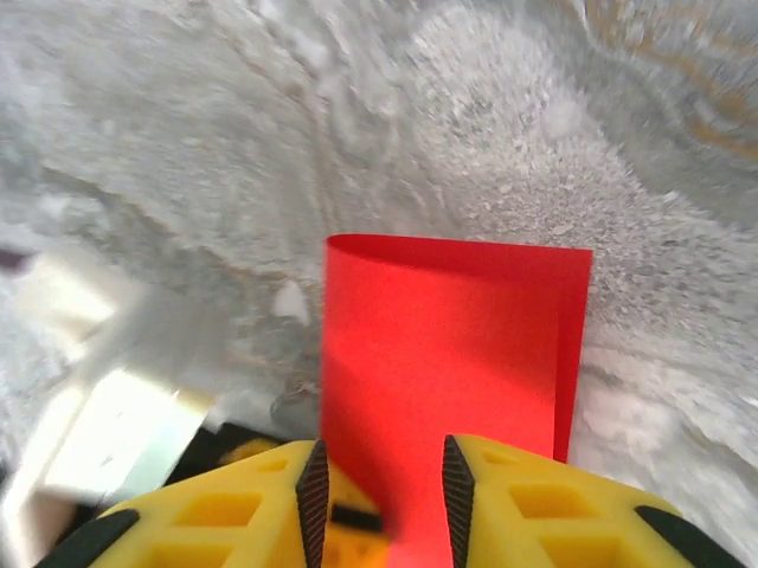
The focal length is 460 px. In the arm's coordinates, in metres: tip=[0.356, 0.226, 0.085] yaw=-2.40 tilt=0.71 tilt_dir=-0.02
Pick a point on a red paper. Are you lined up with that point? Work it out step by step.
Red paper: pixel (454, 336)
Where the gripper would land if it went straight down: (477, 406)
Error right in the picture ≈ -0.004 m
Error up in the picture ≈ 0.022 m
Picture right, in the arm's axes = (cos(yaw), sin(yaw)) = (cos(-2.40), sin(-2.40)) = (-0.737, -0.675)
Picture up, in the arm's axes = (-sin(yaw), cos(yaw)) = (0.675, -0.737)
Move = error right × picture right + error up × picture up = -0.004 × (-0.737, -0.675) + 0.022 × (0.675, -0.737) = (0.018, -0.014) m
Goal = tip + move = (0.356, 0.226) + (0.018, -0.014) = (0.374, 0.212) m
Length of the move = √(0.018² + (-0.014)²) = 0.023 m
Lined up (within 0.02 m)? 0.023 ≥ 0.02, so no
